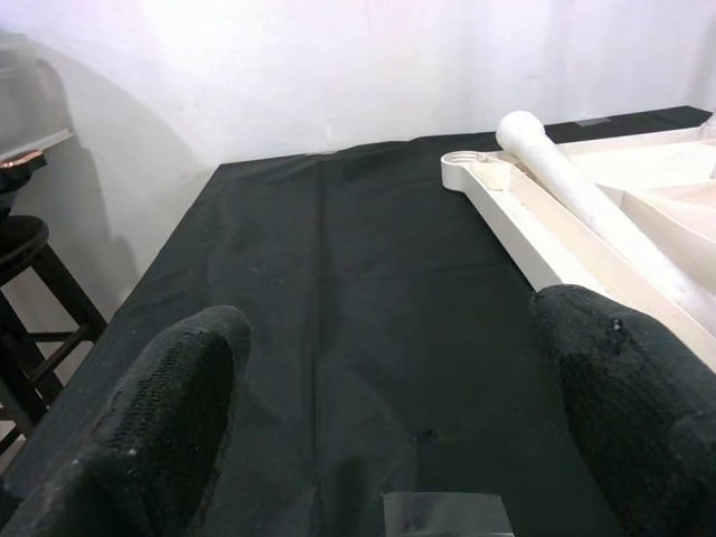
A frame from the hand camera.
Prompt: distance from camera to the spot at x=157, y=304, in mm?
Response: Estimated at 397 mm.

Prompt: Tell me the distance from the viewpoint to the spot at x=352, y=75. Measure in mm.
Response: Its depth is about 678 mm.

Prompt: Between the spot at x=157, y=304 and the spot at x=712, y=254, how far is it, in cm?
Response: It comes to 44.0 cm.

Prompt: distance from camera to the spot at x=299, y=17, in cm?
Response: It's about 63.2 cm away.

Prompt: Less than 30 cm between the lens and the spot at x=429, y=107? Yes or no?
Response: No

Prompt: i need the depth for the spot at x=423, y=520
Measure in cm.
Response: Around 21.9 cm.

